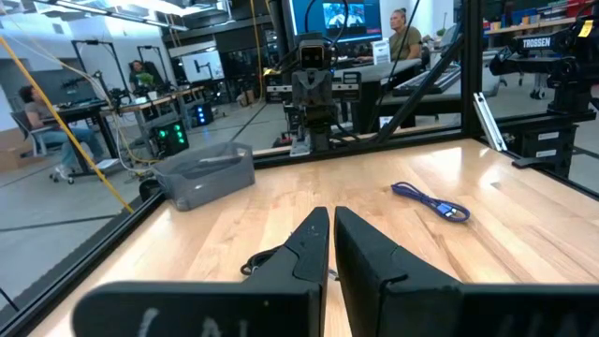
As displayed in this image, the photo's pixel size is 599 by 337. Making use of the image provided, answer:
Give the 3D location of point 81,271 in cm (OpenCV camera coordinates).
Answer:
(-31.4, 14.2, 42.8)

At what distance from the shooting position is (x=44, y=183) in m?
4.308

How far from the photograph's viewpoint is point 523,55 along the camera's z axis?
0.721 metres

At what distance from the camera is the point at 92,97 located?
406.7 cm

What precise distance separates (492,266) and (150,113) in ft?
17.242

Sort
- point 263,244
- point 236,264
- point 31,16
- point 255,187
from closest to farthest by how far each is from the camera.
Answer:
1. point 236,264
2. point 263,244
3. point 255,187
4. point 31,16

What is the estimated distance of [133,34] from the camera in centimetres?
502.6

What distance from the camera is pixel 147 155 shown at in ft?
14.852

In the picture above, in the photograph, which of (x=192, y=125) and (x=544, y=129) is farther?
(x=192, y=125)

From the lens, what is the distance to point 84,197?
3483 millimetres

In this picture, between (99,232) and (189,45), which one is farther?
(189,45)

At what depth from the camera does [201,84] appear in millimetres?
5367

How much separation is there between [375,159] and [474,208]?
0.941 feet

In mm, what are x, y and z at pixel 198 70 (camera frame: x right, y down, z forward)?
(-1799, -1766, 5281)

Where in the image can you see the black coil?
[257, 264]

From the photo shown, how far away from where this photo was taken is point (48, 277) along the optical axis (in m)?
2.002

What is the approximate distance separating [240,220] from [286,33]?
0.693 metres

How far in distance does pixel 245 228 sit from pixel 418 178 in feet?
1.077
